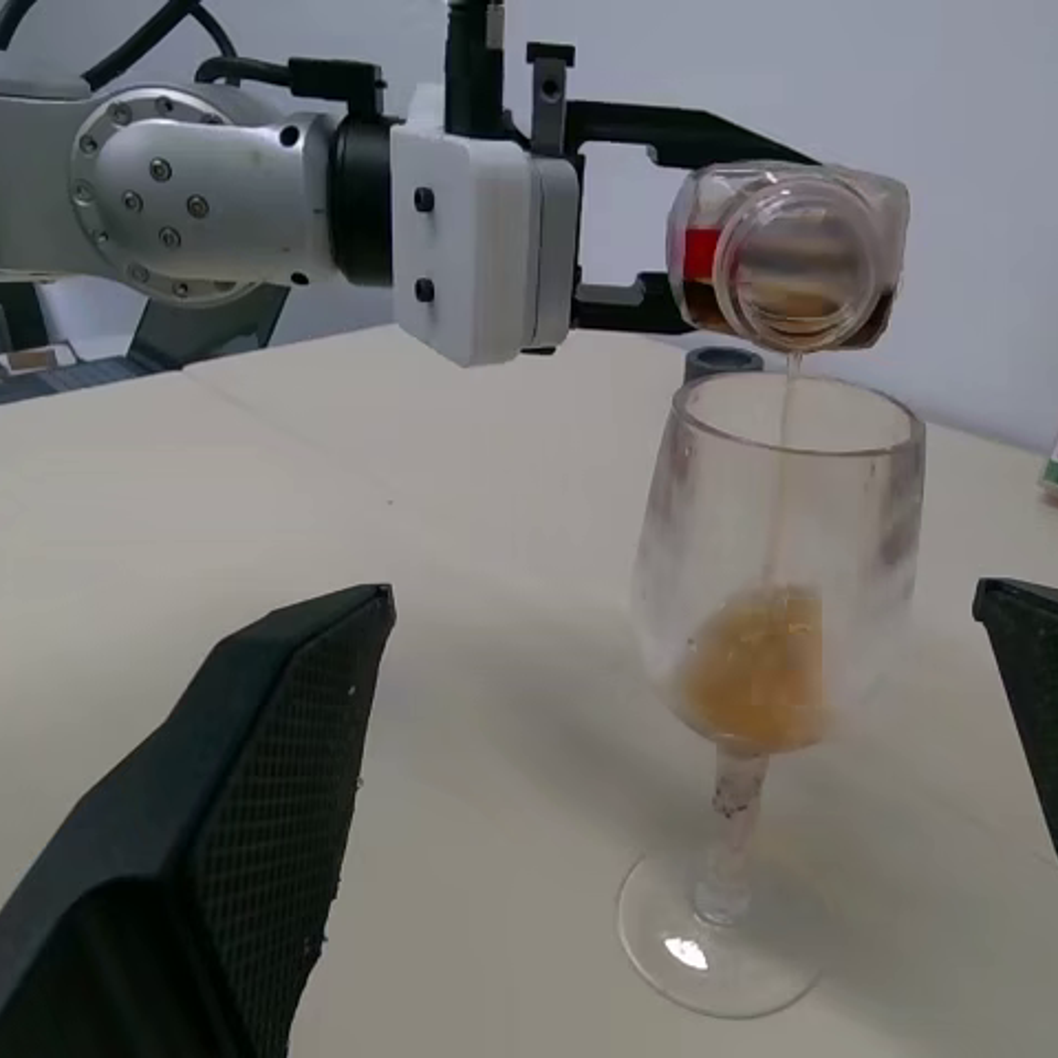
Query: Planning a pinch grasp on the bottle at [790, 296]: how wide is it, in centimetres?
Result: roughly 5.4 cm
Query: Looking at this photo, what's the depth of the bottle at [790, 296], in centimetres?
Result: Close to 19.8 cm.
